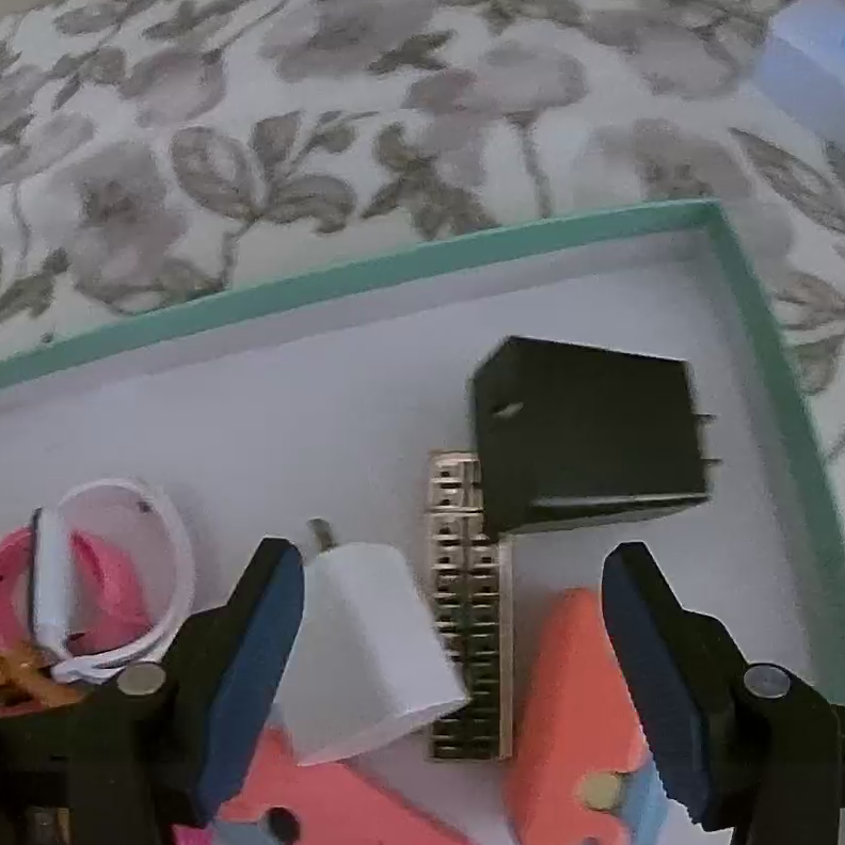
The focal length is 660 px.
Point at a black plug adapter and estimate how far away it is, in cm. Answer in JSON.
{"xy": [585, 434], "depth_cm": 14.2}
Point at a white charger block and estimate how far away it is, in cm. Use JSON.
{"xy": [828, 68], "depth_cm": 18.8}
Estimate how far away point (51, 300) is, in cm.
22.5
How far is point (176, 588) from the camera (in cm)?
16.3
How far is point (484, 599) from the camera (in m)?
0.15
